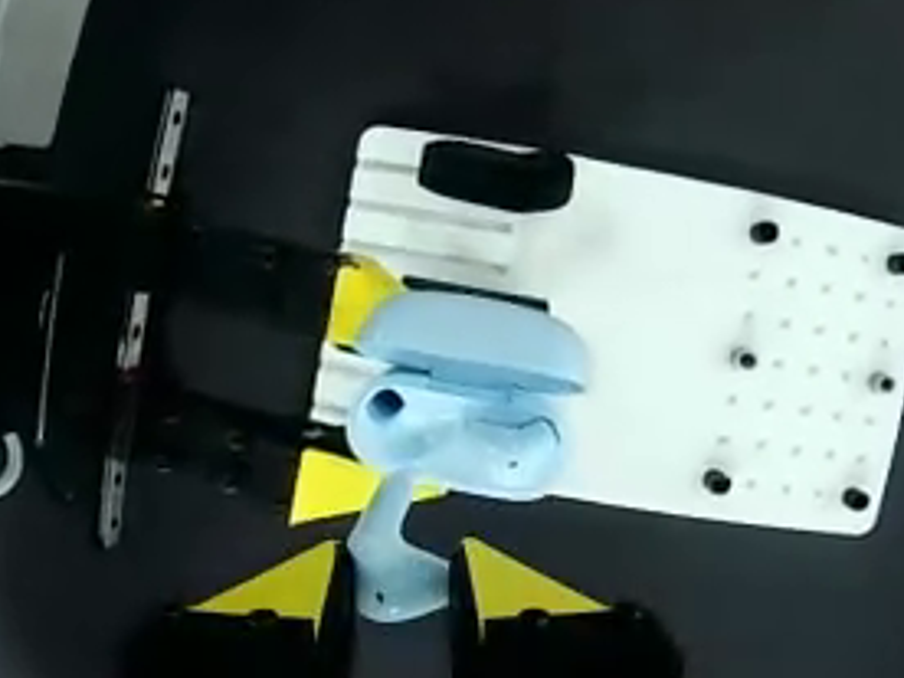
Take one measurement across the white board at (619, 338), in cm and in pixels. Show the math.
True span: about 15.4 cm
Edges: (588, 498), (651, 176)
Span in the image = sqrt((651 - 588)^2 + (498 - 176)^2) = 328 px
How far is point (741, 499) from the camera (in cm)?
30.2
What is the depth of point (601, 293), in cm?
31.3
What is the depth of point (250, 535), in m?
0.345
